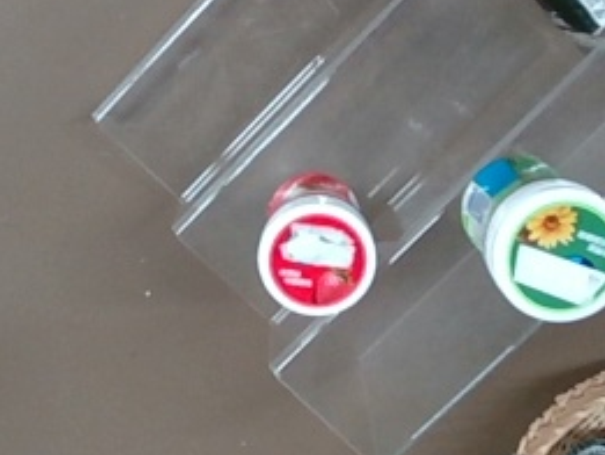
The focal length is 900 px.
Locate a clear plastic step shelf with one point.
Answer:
(460, 103)

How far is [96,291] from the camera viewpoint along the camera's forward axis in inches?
23.59

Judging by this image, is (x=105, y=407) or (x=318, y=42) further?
(x=105, y=407)

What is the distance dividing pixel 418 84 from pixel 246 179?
125 mm

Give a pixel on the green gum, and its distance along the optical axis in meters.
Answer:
(550, 240), 0.350 meters

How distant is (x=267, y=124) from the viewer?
0.571 meters

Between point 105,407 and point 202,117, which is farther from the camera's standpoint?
point 105,407

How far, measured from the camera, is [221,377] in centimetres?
61.4

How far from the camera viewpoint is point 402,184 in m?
0.575

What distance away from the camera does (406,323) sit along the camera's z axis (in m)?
0.516

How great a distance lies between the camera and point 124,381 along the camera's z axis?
0.615 metres

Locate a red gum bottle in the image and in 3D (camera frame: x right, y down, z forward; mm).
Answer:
(314, 249), at (5, 9, 414)

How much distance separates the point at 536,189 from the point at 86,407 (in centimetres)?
38.5

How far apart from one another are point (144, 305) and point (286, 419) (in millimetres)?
124

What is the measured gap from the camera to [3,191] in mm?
582

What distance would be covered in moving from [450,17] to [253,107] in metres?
0.136

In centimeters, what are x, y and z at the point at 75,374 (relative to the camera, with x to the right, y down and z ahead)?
(-15.5, 9.9, 61.4)

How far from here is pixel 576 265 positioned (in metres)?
0.351

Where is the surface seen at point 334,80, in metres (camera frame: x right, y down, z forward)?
(0.020, -0.094, 0.562)
